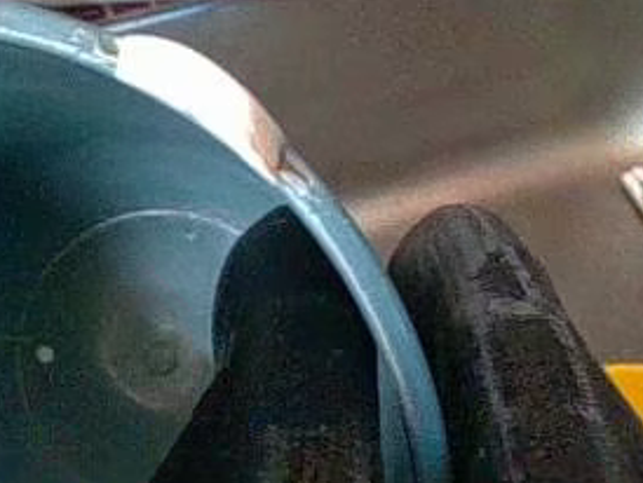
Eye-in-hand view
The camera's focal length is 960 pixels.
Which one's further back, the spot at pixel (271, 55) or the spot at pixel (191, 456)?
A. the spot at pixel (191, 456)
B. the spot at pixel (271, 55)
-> B.
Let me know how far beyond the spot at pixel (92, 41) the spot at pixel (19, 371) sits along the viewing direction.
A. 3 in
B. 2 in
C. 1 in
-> A.
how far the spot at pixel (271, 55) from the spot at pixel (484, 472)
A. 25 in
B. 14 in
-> B.
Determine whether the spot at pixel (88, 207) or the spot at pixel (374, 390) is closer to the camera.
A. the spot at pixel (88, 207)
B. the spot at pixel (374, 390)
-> B.
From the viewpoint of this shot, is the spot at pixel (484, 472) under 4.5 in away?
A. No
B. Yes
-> B.
